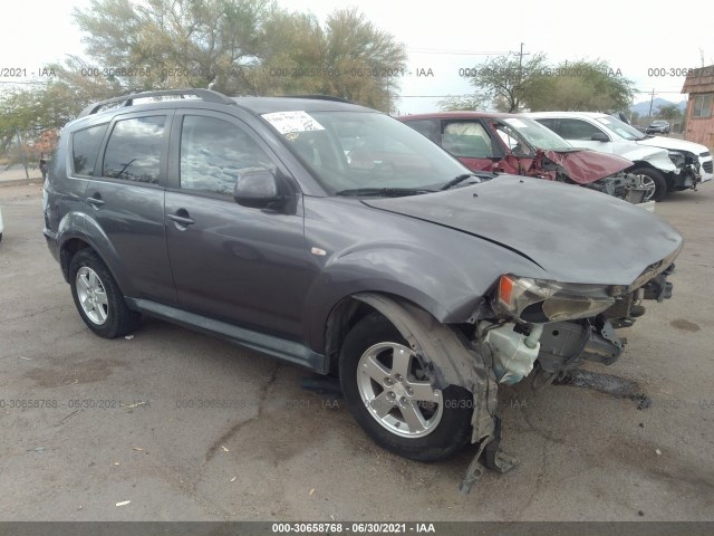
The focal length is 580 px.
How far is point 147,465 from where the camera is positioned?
3031 millimetres

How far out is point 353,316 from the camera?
3166 mm

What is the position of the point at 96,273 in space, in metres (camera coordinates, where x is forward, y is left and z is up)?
(4.55, 2.05, -0.04)

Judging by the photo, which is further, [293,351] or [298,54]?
[298,54]

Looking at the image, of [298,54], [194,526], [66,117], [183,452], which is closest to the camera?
[194,526]

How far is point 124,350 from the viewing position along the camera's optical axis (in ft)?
14.8

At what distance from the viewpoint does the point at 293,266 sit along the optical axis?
10.4 ft

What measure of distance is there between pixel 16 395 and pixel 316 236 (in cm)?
240

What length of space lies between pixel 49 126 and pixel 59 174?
23404 mm

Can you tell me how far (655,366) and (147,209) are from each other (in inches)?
143

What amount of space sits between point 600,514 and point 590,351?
2.69 feet

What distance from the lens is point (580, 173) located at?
23.8 feet

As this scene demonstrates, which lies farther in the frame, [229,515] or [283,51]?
[283,51]

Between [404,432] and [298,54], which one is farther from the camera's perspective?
[298,54]

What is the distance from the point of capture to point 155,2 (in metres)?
26.8

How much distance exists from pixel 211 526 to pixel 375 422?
3.12 feet

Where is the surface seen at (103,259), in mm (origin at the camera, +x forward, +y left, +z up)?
(4418, 1942, 64)

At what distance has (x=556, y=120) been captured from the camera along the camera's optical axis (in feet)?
37.0

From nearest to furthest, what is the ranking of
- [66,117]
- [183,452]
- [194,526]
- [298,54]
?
[194,526], [183,452], [66,117], [298,54]

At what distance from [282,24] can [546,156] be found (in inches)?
983

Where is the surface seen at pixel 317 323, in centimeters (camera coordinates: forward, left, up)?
(313, 22, -30)

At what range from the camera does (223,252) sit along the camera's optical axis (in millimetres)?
3471

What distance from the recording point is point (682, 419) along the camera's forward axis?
3.32 meters
